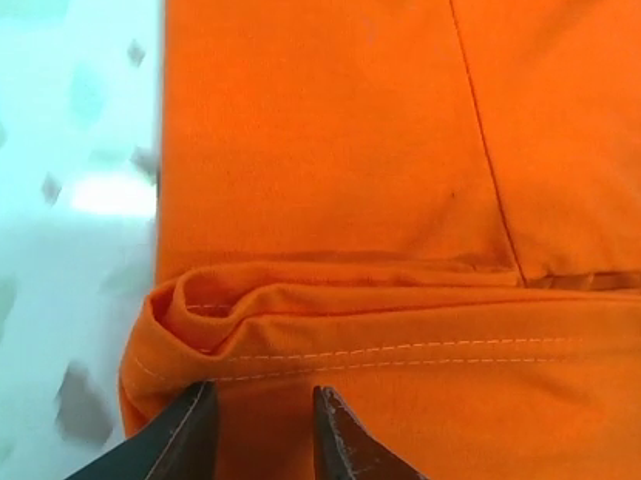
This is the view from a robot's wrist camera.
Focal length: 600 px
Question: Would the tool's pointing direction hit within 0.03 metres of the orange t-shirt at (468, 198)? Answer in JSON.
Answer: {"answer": false}

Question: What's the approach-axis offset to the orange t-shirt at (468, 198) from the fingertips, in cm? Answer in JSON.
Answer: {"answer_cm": 4.8}

